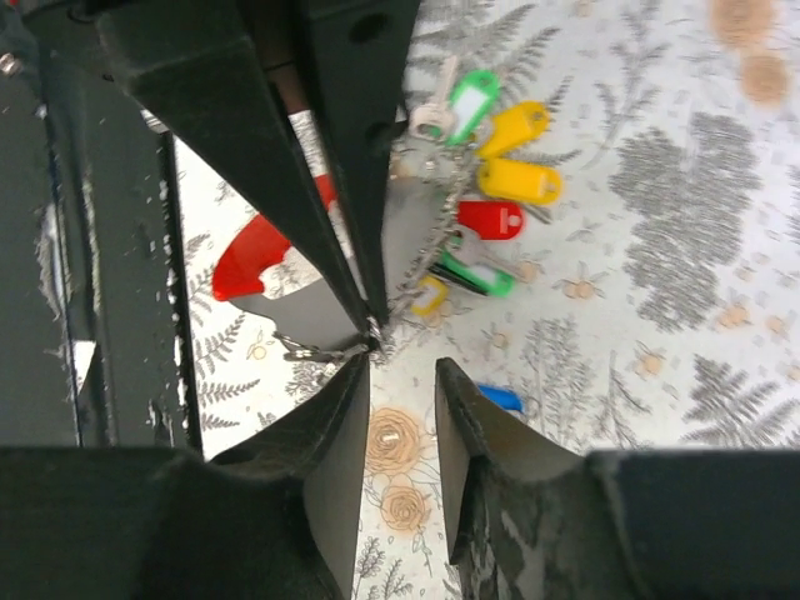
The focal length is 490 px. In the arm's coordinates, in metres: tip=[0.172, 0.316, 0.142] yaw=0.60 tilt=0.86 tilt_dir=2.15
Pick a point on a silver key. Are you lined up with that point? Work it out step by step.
Silver key: pixel (468, 249)
Spot straight below the gripper: (397, 335)
Error right in the picture ≈ 0.040 m
Error up in the picture ≈ 0.049 m
Picture right, in the arm's axes = (cos(yaw), sin(yaw)) = (cos(0.60), sin(0.60)) = (0.825, 0.565)
Picture up, in the arm's axes = (-sin(yaw), cos(yaw)) = (-0.565, 0.825)
Move = error right * picture right + error up * picture up = 0.040 * (0.825, 0.565) + 0.049 * (-0.565, 0.825) = (0.005, 0.063) m
Goal = tip + move = (0.172, 0.316) + (0.005, 0.063) = (0.177, 0.379) m
Length of the move = sqrt(0.005^2 + 0.063^2) = 0.063 m
Lined up (within 0.02 m)? 0.063 >= 0.02, so no
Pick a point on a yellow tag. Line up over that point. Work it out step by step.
Yellow tag: pixel (520, 124)
Spot straight below the gripper: (397, 335)
Error right in the picture ≈ 0.069 m
Error up in the picture ≈ 0.120 m
Picture right, in the arm's axes = (cos(yaw), sin(yaw)) = (cos(0.60), sin(0.60)) = (0.825, 0.565)
Picture up, in the arm's axes = (-sin(yaw), cos(yaw)) = (-0.565, 0.825)
Move = error right * picture right + error up * picture up = 0.069 * (0.825, 0.565) + 0.120 * (-0.565, 0.825) = (-0.011, 0.138) m
Goal = tip + move = (0.172, 0.316) + (-0.011, 0.138) = (0.161, 0.454) m
Length of the move = sqrt((-0.011)^2 + 0.138^2) = 0.138 m
Lined up before moving (within 0.02 m)? 0.138 >= 0.02, so no
